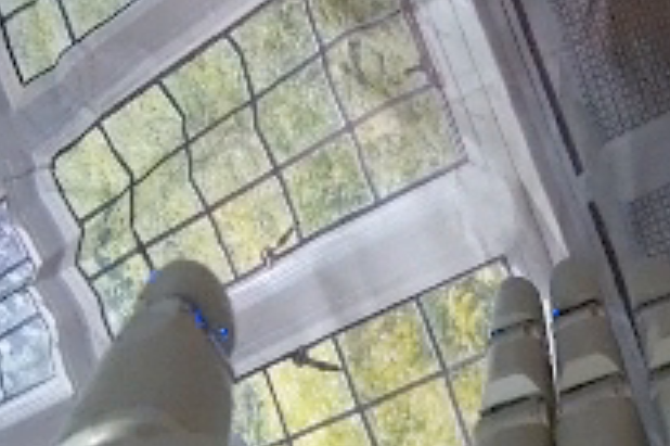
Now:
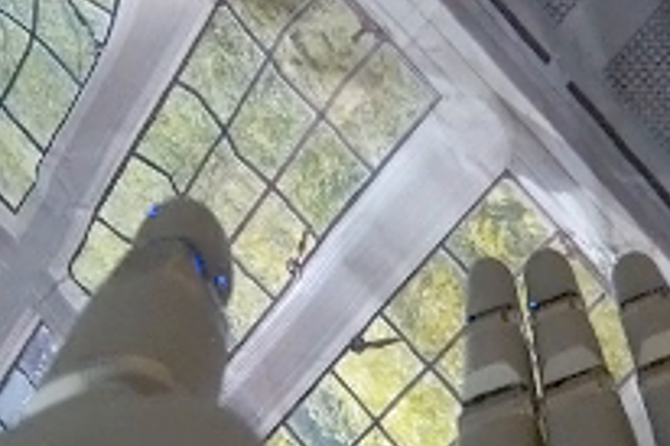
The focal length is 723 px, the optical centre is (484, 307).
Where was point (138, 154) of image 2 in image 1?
[162, 84]
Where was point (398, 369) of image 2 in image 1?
[329, 398]
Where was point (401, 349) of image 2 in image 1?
[339, 380]
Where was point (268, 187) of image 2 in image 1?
[273, 169]
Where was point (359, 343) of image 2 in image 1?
[301, 356]
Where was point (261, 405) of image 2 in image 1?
hidden
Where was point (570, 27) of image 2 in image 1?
[611, 151]
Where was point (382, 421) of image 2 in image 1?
[293, 441]
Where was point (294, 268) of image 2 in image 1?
[267, 257]
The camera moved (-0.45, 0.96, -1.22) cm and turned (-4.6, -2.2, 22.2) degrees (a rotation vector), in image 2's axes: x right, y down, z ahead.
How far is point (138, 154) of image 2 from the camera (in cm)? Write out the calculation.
In image 1: (162, 84)
Lens distortion: small, but non-square pixels can throw off triangulation
Depth: about 56.5 cm
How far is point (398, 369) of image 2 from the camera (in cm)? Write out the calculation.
In image 1: (329, 398)
Lens distortion: small, but non-square pixels can throw off triangulation
Depth: about 55.0 cm
